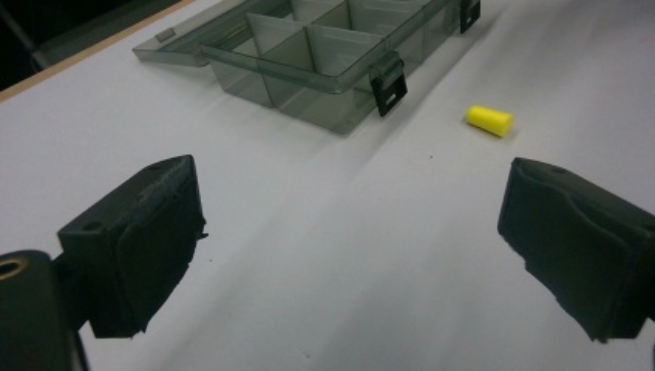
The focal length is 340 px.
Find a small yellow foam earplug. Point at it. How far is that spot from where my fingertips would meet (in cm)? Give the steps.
Where the fingertips would meet: at (357, 191), depth ≈ 11.2 cm
Small yellow foam earplug: at (485, 118), depth ≈ 18.5 cm
Forward = object depth - fingertip depth = 18.5 - 11.2 = 7.3 cm
Right of the fingertips ≈ 7.8 cm
Down from the fingertips ≈ -3.9 cm
Total distance = √(forward² + right² + down²) = √(7.3² + 7.8² + (-3.9)²) = 11.4 cm
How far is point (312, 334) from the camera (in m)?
0.132
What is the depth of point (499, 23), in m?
0.271
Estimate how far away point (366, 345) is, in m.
0.126
